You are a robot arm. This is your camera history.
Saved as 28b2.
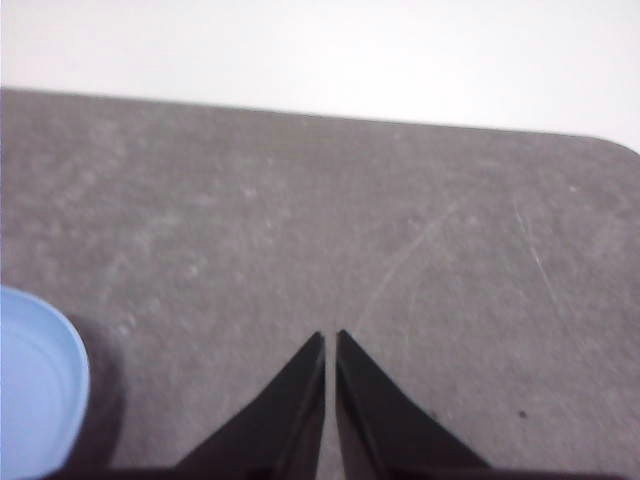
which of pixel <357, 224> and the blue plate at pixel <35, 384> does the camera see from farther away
pixel <357, 224>

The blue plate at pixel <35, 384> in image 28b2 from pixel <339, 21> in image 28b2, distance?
55.3 centimeters

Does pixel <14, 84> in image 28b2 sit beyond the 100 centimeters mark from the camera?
no

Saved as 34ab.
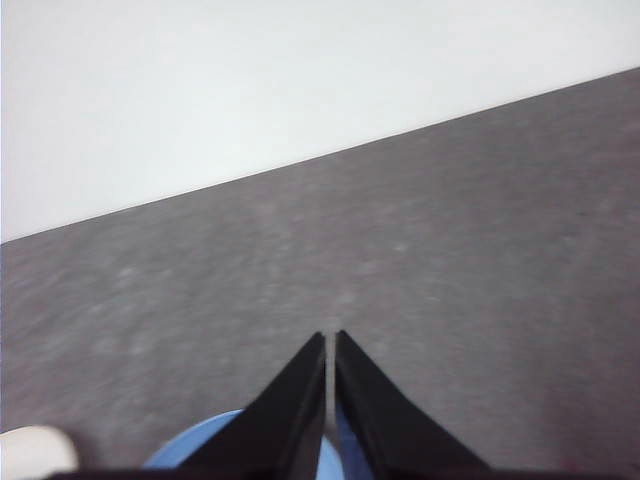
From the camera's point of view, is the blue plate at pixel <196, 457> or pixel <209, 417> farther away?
pixel <209, 417>

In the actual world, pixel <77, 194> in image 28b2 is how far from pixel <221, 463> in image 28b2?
42.0 centimeters

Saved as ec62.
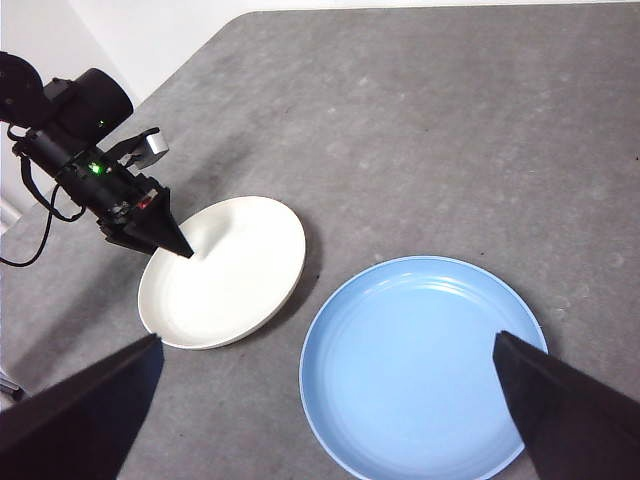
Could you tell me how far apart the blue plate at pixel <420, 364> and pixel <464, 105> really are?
34.4 centimeters

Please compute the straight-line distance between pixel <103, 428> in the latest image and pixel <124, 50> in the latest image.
140.3 centimeters

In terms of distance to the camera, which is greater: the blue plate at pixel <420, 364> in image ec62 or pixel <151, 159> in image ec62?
pixel <151, 159> in image ec62

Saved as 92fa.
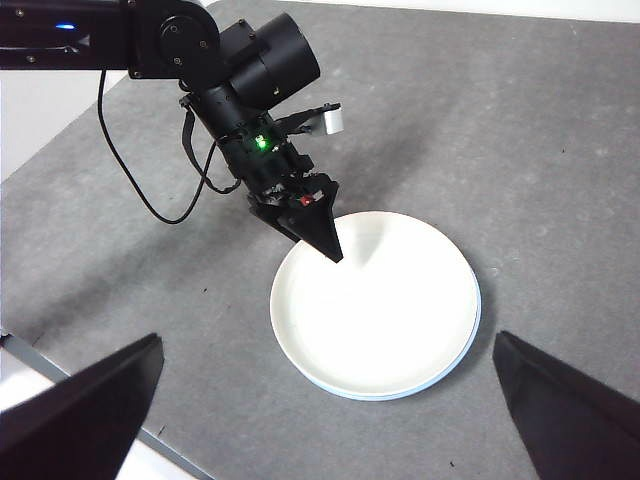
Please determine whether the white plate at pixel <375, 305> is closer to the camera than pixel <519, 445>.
no

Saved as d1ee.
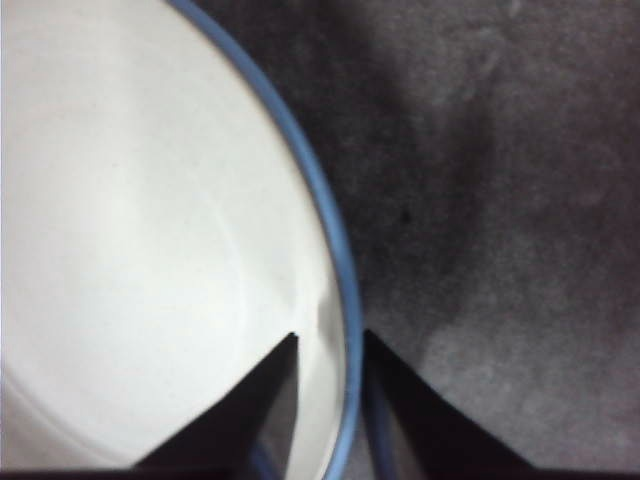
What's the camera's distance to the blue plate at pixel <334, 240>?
12.6 centimeters

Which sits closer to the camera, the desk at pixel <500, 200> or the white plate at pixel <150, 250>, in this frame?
the desk

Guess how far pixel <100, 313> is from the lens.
16.0 centimeters

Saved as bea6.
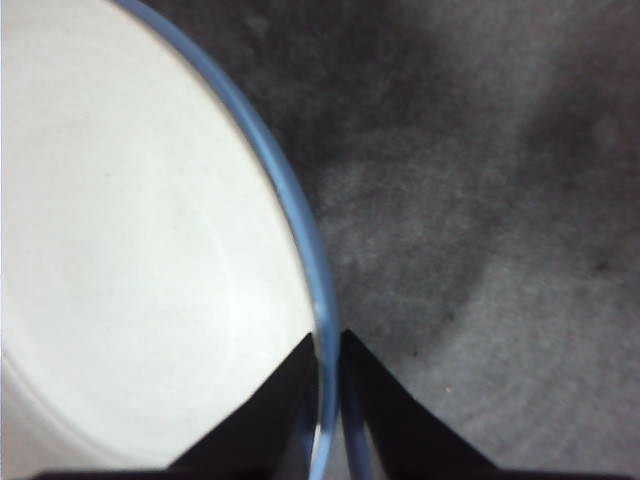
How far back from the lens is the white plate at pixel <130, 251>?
16.5 centimeters

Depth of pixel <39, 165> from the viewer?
16.6 centimeters

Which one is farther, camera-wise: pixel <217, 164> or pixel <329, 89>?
pixel <329, 89>

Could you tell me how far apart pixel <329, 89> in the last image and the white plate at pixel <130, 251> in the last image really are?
9.4 centimeters

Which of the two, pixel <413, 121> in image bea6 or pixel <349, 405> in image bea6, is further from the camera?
pixel <413, 121> in image bea6

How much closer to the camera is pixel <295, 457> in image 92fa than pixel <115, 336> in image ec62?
11.2 centimeters

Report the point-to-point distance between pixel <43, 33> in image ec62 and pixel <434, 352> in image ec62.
130.8 centimeters

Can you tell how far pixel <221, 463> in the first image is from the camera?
6.7 centimeters

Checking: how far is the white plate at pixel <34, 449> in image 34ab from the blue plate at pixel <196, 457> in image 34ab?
47.3 centimeters

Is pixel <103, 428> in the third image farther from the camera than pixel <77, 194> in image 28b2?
no

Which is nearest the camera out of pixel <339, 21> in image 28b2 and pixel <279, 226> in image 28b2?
pixel <279, 226> in image 28b2

